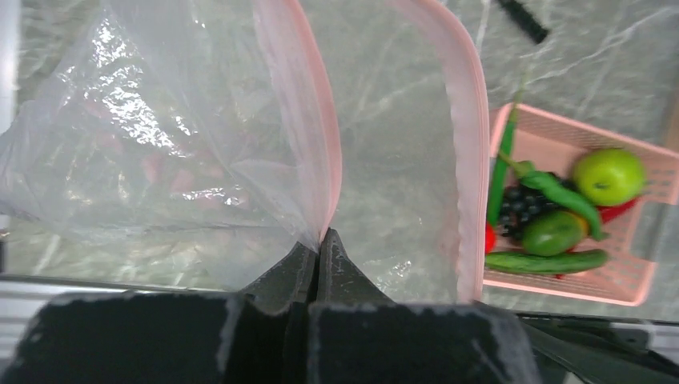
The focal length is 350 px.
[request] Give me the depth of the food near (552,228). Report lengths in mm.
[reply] 425 millimeters from the camera.
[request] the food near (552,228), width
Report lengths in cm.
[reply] Just about 5.2 centimeters.
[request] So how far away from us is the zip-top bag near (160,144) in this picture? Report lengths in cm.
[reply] That's 34.8 centimeters.
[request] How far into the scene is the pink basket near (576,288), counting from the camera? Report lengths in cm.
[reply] Its depth is about 46.1 centimeters.
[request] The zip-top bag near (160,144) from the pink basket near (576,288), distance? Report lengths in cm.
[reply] Just about 54.4 centimeters.
